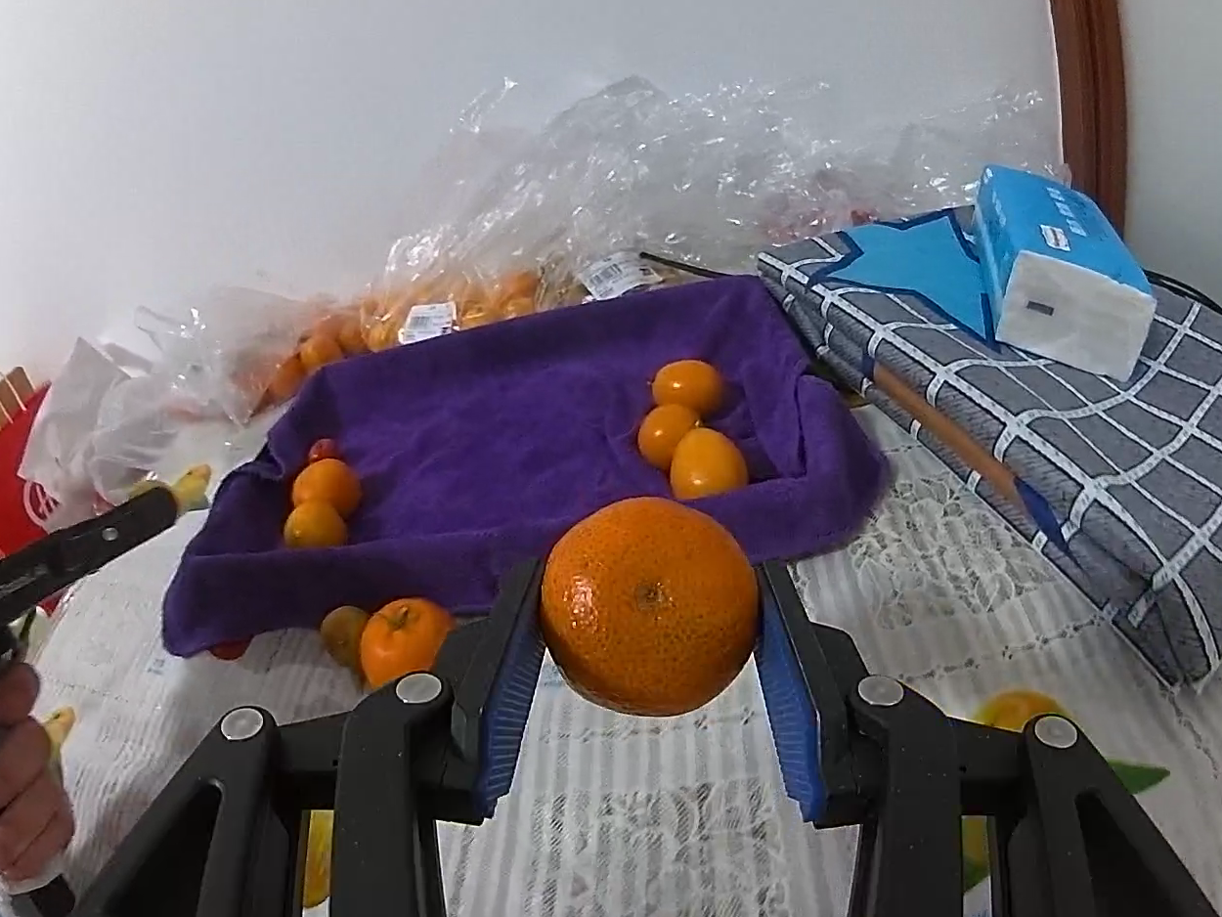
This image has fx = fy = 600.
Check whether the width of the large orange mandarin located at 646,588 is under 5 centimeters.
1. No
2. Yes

2

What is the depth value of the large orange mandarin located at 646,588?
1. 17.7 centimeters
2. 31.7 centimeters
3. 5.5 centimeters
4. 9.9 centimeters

4

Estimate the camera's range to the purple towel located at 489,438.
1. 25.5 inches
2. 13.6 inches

2

